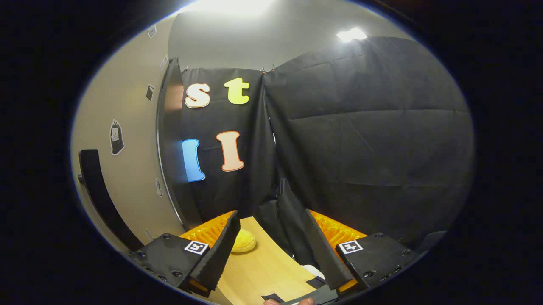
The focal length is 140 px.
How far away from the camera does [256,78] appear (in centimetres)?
95.9

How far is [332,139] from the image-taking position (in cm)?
59.6

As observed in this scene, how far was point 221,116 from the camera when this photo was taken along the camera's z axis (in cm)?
85.4

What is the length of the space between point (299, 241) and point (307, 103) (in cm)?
106.6

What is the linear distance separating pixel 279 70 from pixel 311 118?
22.04 inches

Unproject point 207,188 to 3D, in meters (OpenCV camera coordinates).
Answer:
(-0.446, 0.259, 0.813)

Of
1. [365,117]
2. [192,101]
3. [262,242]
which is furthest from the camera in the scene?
[192,101]

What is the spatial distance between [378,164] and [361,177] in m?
0.103

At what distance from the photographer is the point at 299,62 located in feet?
2.240

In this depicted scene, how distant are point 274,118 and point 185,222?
85.6cm

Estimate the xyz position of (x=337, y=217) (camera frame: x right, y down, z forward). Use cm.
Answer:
(34.8, 37.9, 59.3)

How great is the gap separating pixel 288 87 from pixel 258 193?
880 millimetres

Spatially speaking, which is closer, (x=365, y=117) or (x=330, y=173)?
(x=365, y=117)

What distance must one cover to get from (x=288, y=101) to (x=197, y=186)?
2.870ft

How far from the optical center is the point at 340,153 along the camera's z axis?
571 mm

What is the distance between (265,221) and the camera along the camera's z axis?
947 millimetres

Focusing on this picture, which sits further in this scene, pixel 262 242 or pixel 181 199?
pixel 262 242

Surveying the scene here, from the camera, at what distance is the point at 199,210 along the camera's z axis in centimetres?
77.1

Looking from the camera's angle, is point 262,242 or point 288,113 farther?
point 288,113

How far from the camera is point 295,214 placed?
864 mm

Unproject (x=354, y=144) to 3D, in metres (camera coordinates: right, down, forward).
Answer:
(0.361, -0.053, 0.516)

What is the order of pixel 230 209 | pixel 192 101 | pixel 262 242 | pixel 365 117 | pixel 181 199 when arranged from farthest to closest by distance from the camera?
pixel 230 209 > pixel 192 101 > pixel 262 242 > pixel 365 117 > pixel 181 199

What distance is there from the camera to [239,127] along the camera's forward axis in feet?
3.024
